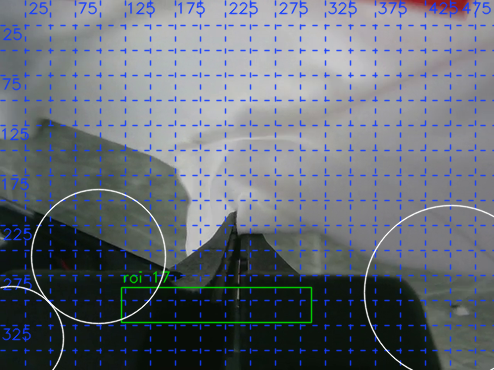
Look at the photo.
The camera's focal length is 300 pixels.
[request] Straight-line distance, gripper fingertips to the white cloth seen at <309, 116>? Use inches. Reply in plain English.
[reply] Roughly 2.8 in.
